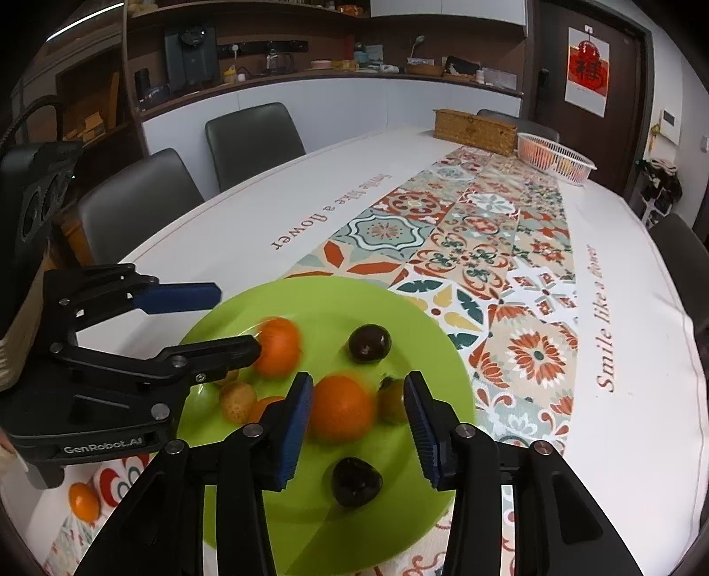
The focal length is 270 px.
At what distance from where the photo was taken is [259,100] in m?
0.830

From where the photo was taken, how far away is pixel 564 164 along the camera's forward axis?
1.647 ft

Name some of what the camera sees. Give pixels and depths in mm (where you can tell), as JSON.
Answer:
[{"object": "small orange fruit", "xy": [83, 501]}, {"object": "dark plum", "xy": [356, 480], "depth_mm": 116}, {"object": "mandarin", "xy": [341, 408], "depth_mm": 136}]

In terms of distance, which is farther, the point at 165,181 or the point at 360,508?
the point at 165,181

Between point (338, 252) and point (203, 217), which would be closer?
point (338, 252)

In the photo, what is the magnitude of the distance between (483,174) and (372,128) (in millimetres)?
1320

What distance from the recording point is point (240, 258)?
11.77 inches

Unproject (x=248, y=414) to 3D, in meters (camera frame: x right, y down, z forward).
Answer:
(-0.068, 0.068, 0.151)

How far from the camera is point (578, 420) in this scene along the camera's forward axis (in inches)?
5.85

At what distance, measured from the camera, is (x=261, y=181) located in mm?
481

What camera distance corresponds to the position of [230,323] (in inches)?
8.13

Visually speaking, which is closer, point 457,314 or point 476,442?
point 476,442

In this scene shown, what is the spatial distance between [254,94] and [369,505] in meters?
1.246

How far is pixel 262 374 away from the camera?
166 millimetres

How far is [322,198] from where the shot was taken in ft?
1.311

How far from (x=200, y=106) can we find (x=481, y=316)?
1.064 m

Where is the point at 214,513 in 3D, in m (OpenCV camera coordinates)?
(-0.084, 0.121, 0.107)

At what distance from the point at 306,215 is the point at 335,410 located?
0.294 meters
